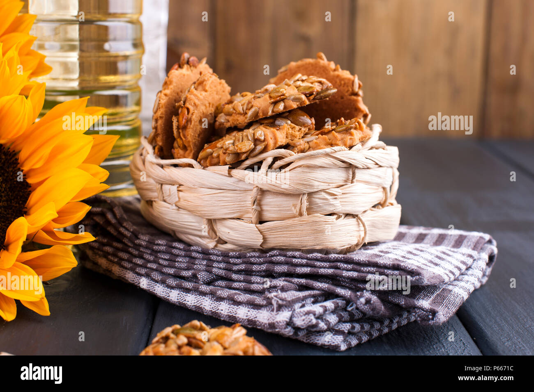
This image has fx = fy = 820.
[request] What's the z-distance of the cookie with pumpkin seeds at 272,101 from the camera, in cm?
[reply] The camera is 48.5 cm from the cookie with pumpkin seeds at 272,101.
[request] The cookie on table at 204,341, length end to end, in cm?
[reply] around 6.1 cm
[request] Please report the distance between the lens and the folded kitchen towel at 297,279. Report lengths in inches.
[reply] Around 18.4 in.
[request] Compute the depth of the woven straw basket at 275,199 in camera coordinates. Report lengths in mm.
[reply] Its depth is about 485 mm.
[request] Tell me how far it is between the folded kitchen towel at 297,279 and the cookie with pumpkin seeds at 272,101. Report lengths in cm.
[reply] Straight line: 10.7 cm.
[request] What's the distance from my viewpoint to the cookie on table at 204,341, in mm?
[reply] The camera is 411 mm from the cookie on table at 204,341.
